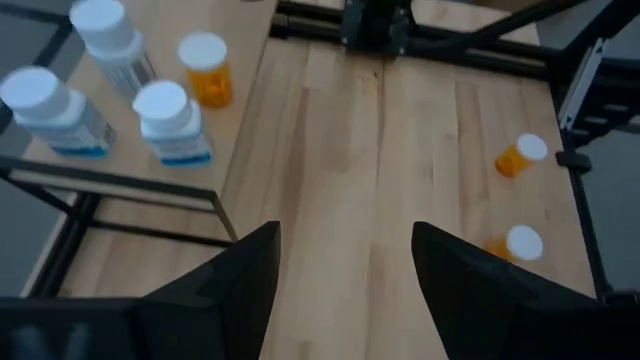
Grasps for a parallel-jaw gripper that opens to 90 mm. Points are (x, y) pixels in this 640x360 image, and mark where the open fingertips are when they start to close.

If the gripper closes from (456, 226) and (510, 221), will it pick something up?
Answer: No

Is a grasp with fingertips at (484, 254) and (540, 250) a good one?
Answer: Yes

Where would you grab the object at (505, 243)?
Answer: [[499, 225], [523, 270]]

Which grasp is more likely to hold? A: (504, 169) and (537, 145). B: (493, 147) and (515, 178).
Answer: A

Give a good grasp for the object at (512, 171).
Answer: [[505, 141], [535, 171]]

